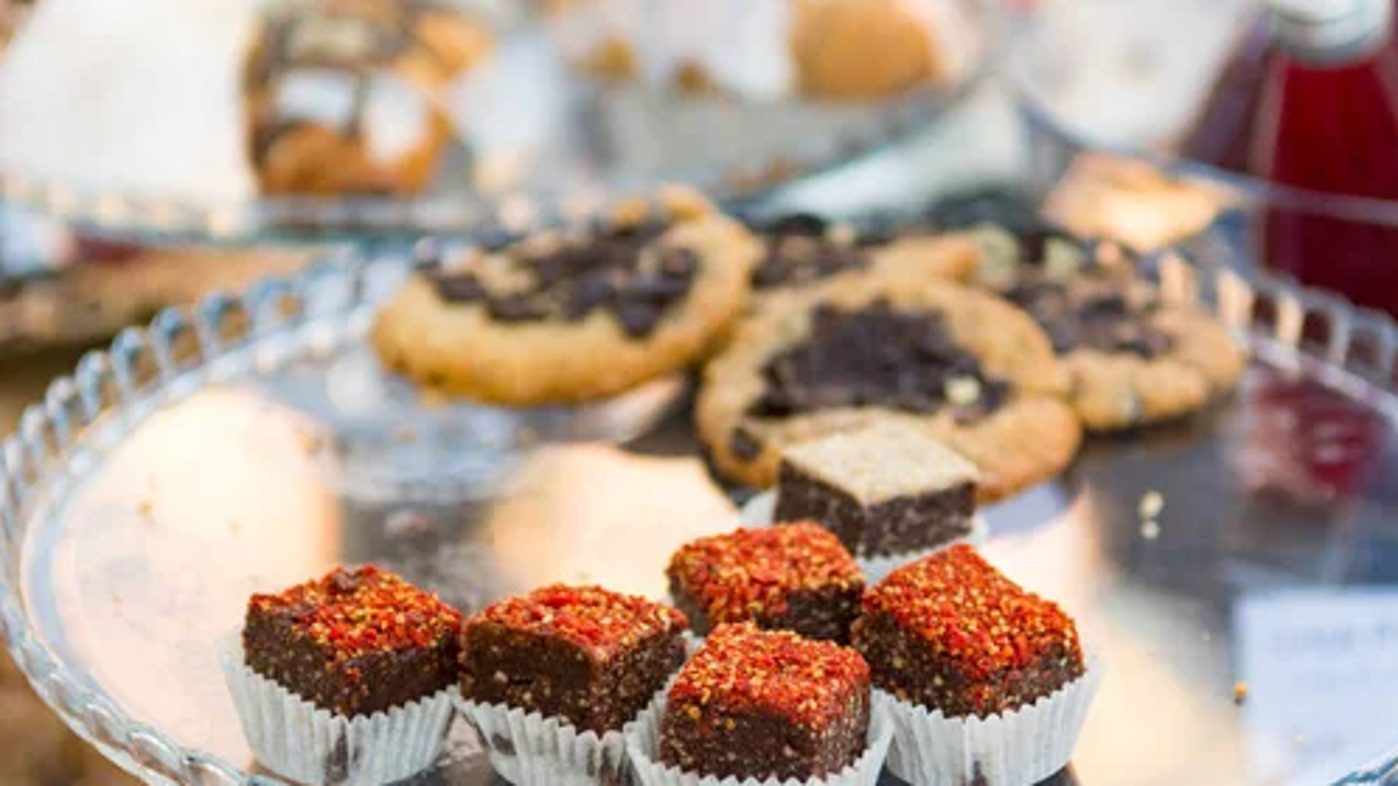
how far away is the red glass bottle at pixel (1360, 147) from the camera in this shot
around 82.2cm

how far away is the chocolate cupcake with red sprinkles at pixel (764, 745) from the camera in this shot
around 58.1cm

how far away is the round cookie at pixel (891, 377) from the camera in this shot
around 74.9cm

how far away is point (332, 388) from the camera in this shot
around 76.1cm

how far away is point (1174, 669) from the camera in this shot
around 64.8cm

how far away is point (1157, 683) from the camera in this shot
around 64.3cm

